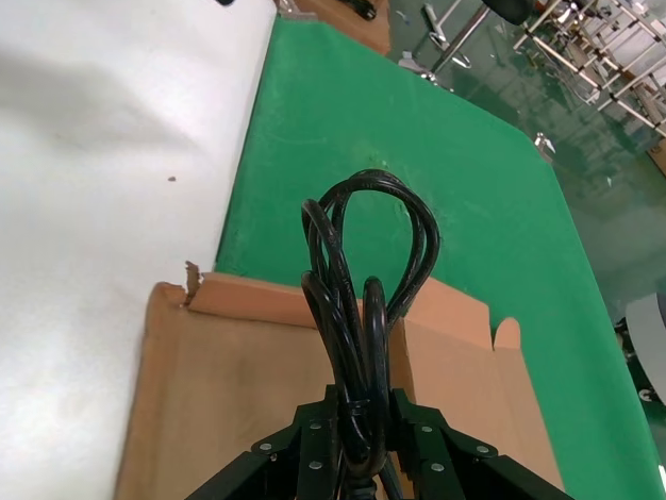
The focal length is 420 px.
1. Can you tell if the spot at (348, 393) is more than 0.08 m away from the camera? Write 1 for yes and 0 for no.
1
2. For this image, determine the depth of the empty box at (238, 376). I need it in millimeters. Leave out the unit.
324
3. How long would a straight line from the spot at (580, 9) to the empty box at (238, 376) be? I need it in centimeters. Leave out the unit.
469.1
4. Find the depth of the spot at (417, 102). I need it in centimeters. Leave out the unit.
68.0
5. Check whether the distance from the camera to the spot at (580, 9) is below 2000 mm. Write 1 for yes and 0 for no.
0
